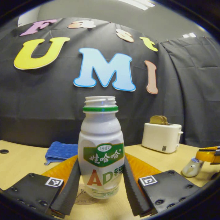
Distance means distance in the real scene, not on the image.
Measured point to point, the spot at pixel (101, 171) and the spot at pixel (24, 85) are 22 in apart.
For the spot at pixel (145, 97) versus the spot at pixel (18, 125), closer to the camera is the spot at pixel (18, 125).
From the viewpoint of this photo, the spot at pixel (163, 55) is 29 in away.
The spot at pixel (117, 130) is at a depth of 4 in.
The spot at pixel (96, 51) is more remote from the camera than the spot at pixel (24, 85) by 6 in.
The camera depth at the spot at pixel (101, 171) is 3 in.
The vector from the spot at pixel (145, 97) to the spot at pixel (18, 125) has a length of 31 in.
